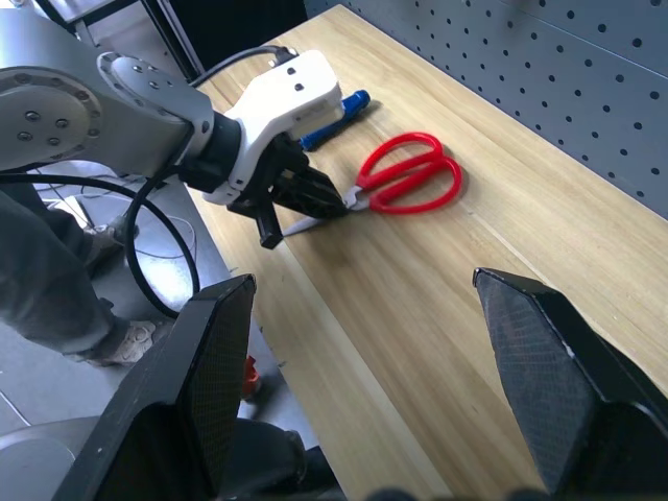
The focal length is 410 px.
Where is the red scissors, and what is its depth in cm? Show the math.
Pixel: (377, 198)
Endpoints: (359, 173), (461, 173)
Apparent size = 461 − 359 = 102 px
Real size ≈ 9.0 cm
Depth = focal length × real size ÷ apparent size = 410 × 9.0 ÷ 102 = 36.2 cm
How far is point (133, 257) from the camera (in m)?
0.283
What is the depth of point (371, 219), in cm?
35.3
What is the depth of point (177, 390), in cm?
6.1
